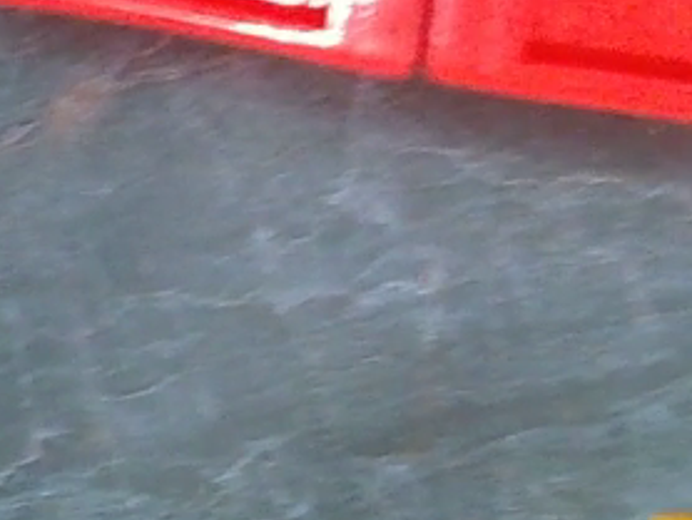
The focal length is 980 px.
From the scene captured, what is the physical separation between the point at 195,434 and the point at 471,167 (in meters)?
0.077

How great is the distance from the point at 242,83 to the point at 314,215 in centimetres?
3.2

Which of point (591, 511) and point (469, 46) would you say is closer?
point (469, 46)

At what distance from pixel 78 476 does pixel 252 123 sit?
0.271 feet

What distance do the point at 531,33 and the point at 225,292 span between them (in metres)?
0.080

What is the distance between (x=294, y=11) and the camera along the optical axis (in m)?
0.169

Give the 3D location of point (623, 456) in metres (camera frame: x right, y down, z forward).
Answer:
(0.050, 0.036, 0.192)

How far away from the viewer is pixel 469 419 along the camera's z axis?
0.195 metres

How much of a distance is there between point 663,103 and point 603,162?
0.102 ft

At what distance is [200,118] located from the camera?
0.671ft

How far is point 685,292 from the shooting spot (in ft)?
0.634

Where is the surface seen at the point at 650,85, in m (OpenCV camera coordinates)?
(0.048, -0.028, 0.164)

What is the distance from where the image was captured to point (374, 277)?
0.652ft

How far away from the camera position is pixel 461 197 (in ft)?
0.651

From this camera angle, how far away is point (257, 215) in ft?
0.663

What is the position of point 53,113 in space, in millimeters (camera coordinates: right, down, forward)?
(-65, -32, 208)

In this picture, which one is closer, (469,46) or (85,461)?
(469,46)

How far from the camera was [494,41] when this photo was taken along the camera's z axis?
0.162m

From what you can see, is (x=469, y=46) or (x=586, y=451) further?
(x=586, y=451)

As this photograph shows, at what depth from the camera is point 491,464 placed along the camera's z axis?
7.64 inches

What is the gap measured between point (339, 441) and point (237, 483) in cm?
2.2
